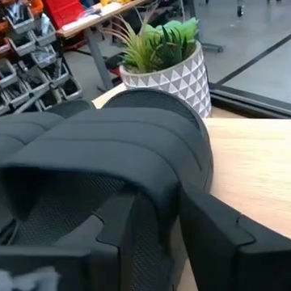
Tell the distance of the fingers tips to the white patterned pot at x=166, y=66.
About 11.8 inches.

